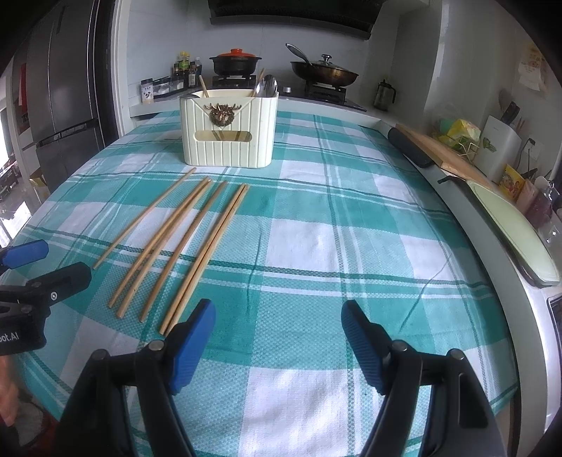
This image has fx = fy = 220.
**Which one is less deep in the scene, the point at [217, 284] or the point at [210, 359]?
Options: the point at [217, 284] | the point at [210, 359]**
the point at [210, 359]

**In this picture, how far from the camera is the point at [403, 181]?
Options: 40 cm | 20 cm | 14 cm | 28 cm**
40 cm

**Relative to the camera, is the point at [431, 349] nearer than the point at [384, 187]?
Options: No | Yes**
Yes

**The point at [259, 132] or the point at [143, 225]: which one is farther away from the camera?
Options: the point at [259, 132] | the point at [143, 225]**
the point at [259, 132]

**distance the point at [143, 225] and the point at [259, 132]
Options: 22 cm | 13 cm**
22 cm

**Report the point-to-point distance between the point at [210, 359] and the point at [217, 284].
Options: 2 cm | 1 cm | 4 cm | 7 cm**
7 cm

